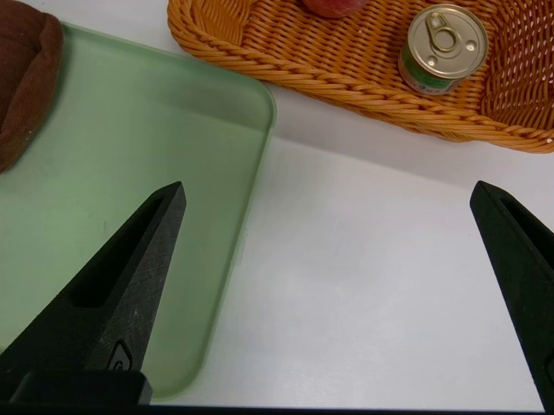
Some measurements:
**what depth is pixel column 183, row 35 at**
0.246 meters.

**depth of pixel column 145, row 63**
0.332 meters.

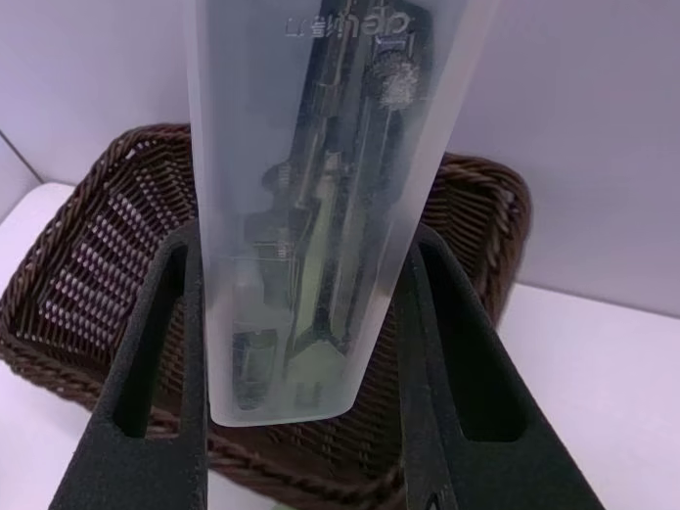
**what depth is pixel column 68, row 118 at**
0.520 meters.

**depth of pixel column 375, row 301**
0.119 meters.

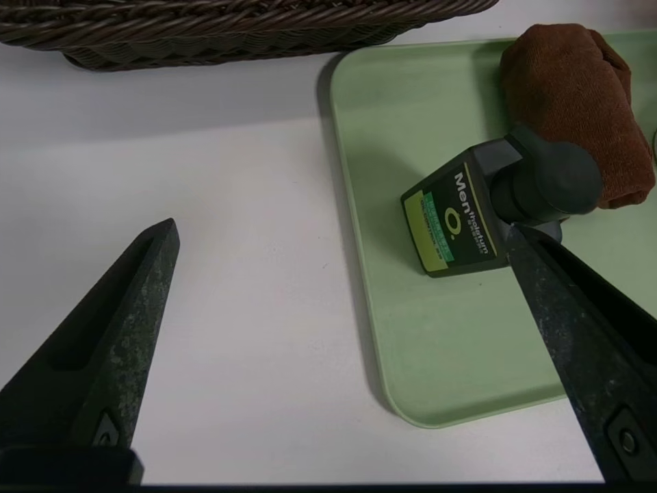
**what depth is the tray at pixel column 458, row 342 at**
0.312 meters.

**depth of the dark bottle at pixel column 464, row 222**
0.242 meters.

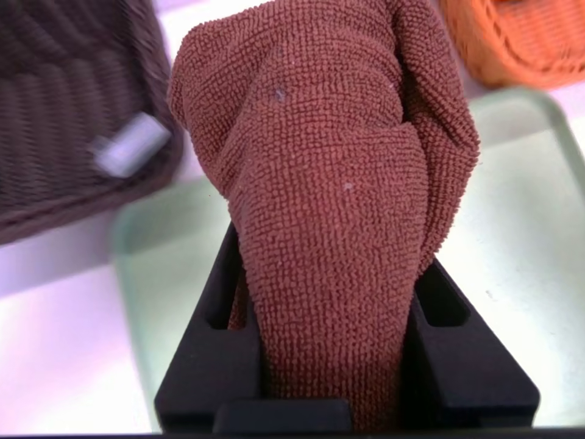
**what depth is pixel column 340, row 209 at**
0.069 meters.

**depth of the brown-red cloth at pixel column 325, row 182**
0.070 meters.

